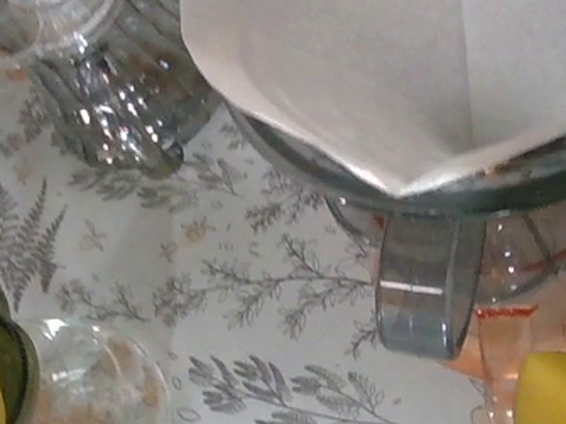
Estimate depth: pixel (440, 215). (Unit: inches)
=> 4.4
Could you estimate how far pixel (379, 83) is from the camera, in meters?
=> 0.172
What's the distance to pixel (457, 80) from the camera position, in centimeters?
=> 18.3
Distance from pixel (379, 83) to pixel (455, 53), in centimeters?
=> 2.4
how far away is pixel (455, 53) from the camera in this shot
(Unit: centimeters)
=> 17.8
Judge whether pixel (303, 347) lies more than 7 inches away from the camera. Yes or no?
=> yes
